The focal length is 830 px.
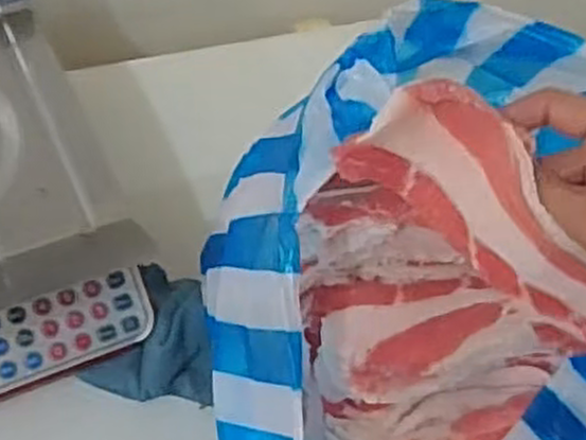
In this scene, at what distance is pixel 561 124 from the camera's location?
423 millimetres

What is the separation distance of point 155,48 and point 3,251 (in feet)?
1.26

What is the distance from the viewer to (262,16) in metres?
0.91

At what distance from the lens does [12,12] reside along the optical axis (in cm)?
71.9

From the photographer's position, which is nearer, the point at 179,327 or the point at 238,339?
the point at 238,339

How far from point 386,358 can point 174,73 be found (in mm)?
446

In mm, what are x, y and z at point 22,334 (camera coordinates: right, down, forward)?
(-201, 85, 606)

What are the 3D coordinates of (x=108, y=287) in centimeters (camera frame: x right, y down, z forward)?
(-14.2, 5.2, 62.8)

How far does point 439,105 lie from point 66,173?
32.9 cm

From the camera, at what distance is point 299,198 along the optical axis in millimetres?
456

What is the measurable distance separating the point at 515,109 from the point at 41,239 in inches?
13.51

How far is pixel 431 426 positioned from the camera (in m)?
0.55

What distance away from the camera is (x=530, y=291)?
0.44 metres

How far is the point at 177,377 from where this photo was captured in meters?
0.64

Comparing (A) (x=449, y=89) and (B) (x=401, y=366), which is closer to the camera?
(A) (x=449, y=89)

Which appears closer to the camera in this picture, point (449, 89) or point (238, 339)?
point (449, 89)

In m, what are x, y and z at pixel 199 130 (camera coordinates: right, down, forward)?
(-0.093, -0.088, 0.818)

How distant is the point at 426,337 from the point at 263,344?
105 mm

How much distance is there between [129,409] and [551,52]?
0.40 m

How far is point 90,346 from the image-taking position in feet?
2.05

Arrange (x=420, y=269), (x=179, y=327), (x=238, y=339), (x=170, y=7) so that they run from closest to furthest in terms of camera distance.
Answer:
(x=238, y=339)
(x=420, y=269)
(x=179, y=327)
(x=170, y=7)

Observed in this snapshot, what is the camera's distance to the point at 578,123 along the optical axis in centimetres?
41.8

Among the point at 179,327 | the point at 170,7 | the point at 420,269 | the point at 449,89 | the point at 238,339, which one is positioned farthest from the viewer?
the point at 170,7
